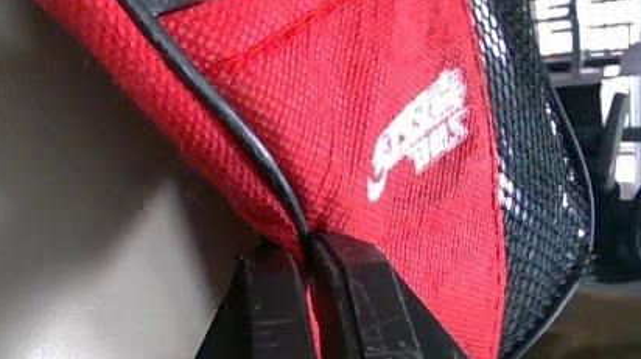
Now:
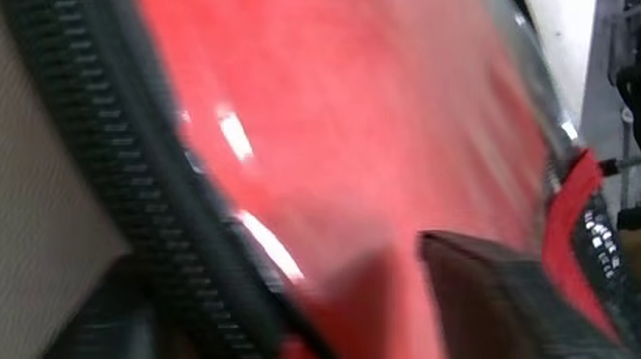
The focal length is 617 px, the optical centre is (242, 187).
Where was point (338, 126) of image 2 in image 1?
out of view
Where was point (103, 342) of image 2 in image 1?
on the gripper
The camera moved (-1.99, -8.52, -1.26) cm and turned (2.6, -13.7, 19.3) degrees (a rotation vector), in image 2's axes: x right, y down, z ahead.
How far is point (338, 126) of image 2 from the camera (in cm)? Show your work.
In image 1: out of view, so can't triangulate
Estimated depth ≈ 11.6 cm
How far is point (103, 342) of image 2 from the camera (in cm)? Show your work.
In image 1: it moves with the camera, so can't triangulate
Estimated depth ≈ 6.9 cm
